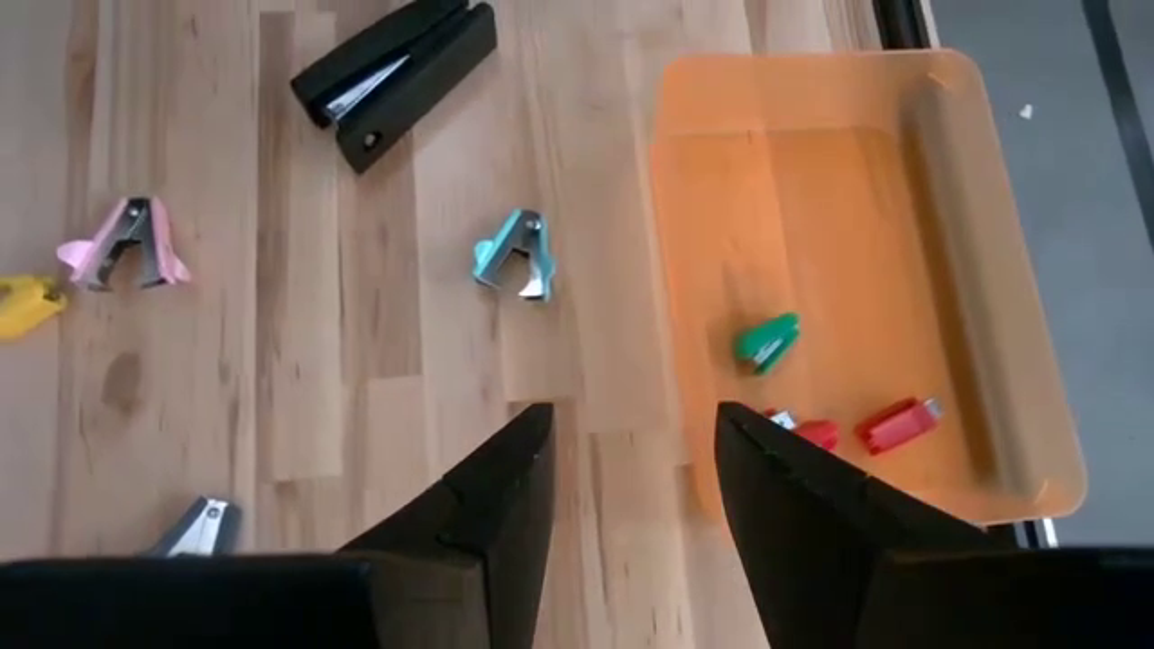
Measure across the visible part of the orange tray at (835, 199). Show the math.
Real size ~ 19.9 cm
Edges: (669, 313), (1029, 266)
Apparent size = sqrt((1029 - 669)**2 + (313 - 266)**2) = 363 px
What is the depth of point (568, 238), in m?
0.348
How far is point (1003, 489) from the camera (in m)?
0.332
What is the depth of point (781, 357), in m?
0.348
